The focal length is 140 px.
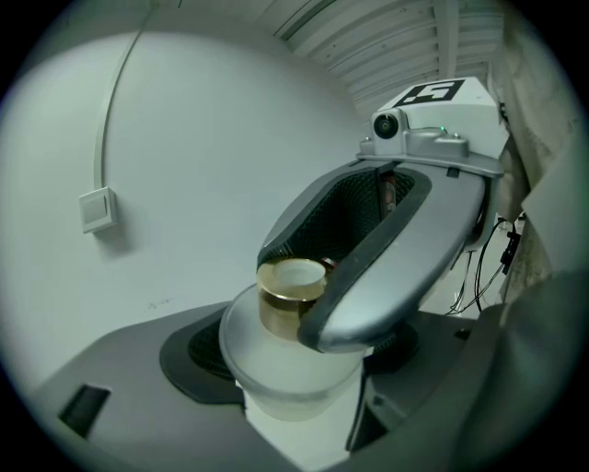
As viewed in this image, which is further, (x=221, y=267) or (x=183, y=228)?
(x=221, y=267)

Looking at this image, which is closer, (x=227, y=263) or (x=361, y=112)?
(x=227, y=263)

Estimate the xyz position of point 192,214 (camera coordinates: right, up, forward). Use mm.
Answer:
(-273, 55, 323)

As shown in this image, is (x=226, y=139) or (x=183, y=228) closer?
(x=183, y=228)

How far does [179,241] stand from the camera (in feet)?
0.990

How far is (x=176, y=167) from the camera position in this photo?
28.4 cm

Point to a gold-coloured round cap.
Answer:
(290, 287)

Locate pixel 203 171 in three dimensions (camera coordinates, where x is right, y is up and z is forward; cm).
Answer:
(-25.8, 18.2, 33.5)

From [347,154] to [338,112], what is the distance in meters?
0.389

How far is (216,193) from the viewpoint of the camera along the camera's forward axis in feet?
1.193

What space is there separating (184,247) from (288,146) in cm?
54.2

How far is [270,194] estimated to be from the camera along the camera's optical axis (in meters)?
0.484

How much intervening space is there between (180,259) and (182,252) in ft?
0.066

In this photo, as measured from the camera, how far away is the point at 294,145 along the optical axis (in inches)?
22.05

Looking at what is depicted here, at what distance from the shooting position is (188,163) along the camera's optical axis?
0.998 feet

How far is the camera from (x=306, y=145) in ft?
2.021

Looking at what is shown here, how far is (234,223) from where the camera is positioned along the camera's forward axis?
1.318 feet

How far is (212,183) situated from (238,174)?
91 mm
